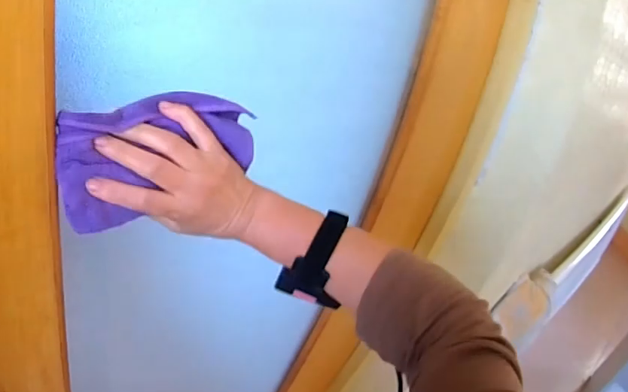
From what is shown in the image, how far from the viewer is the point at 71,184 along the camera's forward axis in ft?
1.009

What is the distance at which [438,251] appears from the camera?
831 mm

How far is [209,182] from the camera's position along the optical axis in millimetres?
368

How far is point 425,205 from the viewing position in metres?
0.761

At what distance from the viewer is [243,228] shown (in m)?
0.406

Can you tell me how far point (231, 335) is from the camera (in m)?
1.019

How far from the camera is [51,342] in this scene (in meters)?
0.418

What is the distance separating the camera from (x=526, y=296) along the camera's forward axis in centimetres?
98.9

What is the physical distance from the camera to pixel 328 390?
3.799 feet

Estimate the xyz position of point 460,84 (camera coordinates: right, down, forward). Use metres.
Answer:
(0.217, -0.150, 0.625)
